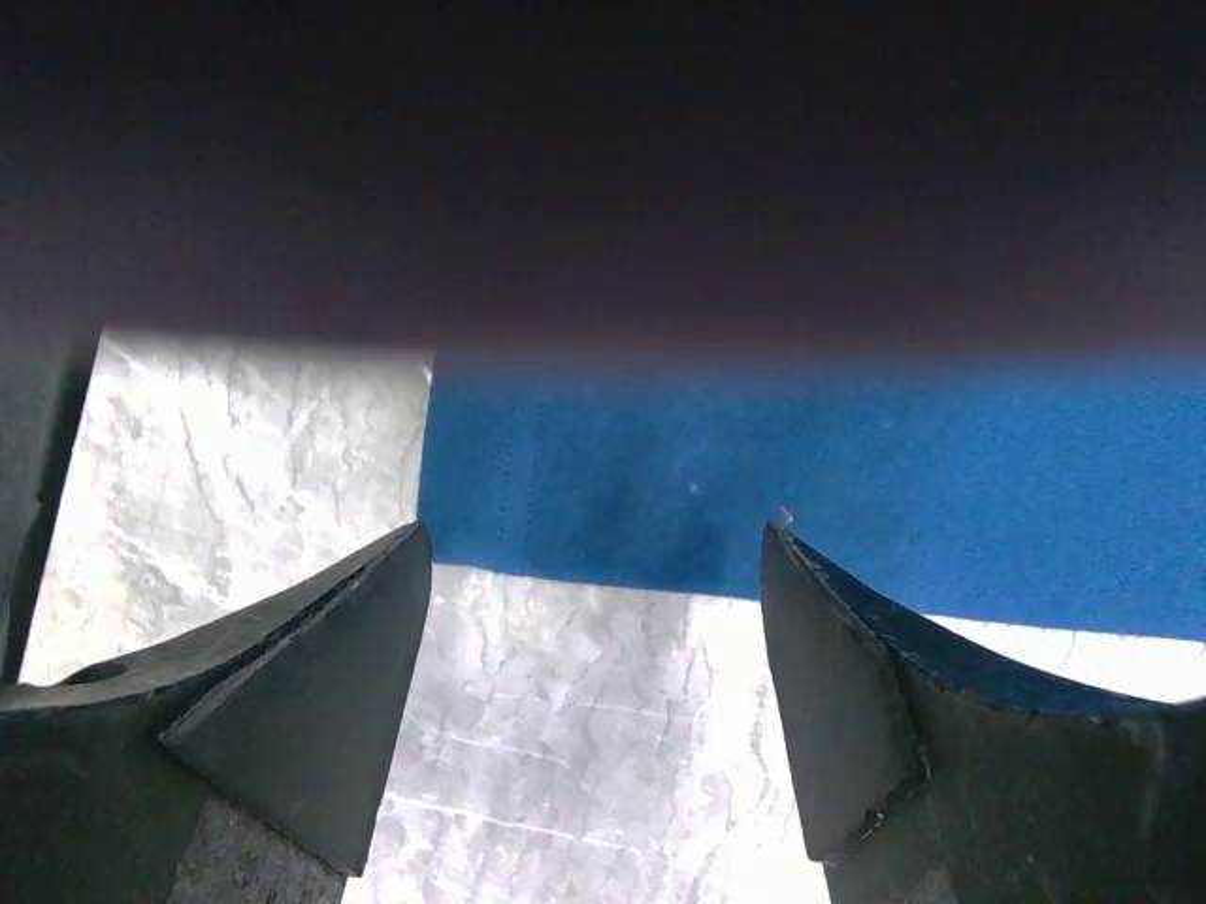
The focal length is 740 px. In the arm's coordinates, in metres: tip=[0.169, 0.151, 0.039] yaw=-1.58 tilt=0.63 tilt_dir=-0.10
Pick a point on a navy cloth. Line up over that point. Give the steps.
Navy cloth: pixel (1024, 500)
Where the gripper would land: (588, 492)
Error right in the picture ≈ 0.110 m
Error up in the picture ≈ -0.005 m
Picture right, in the arm's axes = (cos(yaw), sin(yaw)) = (cos(-1.58), sin(-1.58)) = (-0.009, -1.000)
Picture up, in the arm's axes = (-sin(yaw), cos(yaw)) = (1.000, -0.009)
Move = error right × picture right + error up × picture up = 0.110 × (-0.009, -1.000) + (-0.005) × (1.000, -0.009) = (-0.006, -0.110) m
Goal = tip + move = (0.169, 0.151) + (-0.006, -0.110) = (0.163, 0.041) m
Distance to move = √((-0.006)² + (-0.110)²) = 0.110 m
Lined up to begin with (within 0.02 m)? 0.110 ≥ 0.02, so no
